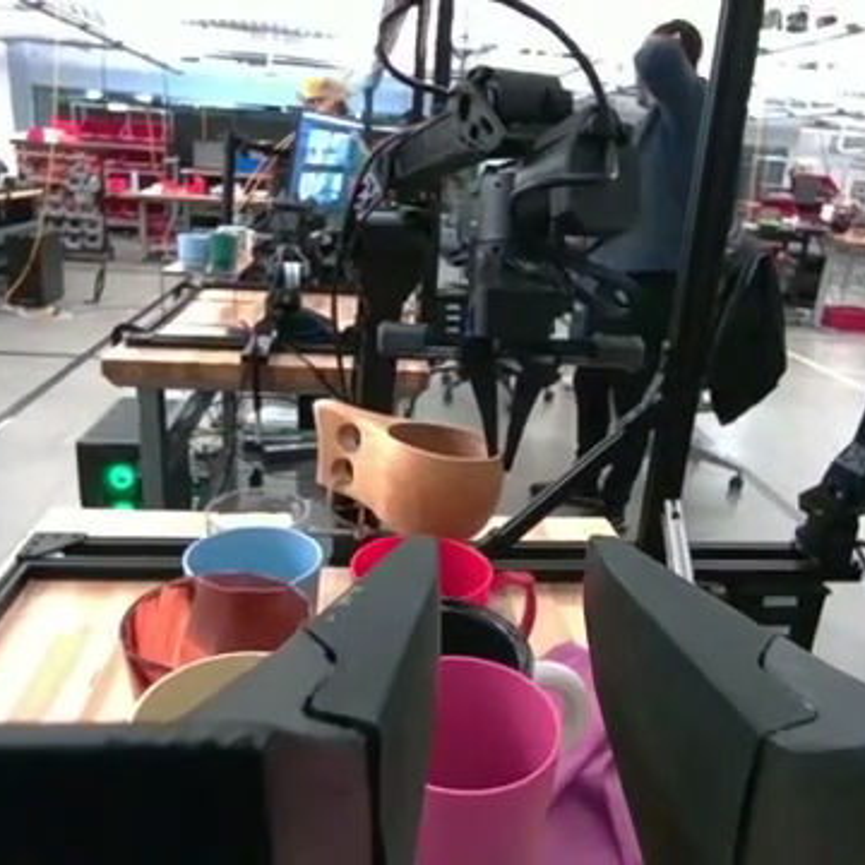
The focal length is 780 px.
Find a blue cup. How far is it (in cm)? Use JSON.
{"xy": [270, 551], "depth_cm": 46.8}
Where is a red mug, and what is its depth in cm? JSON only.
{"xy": [467, 575], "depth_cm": 47.0}
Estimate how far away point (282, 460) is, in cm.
285.1
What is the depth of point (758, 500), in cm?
339.9
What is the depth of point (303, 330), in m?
1.984
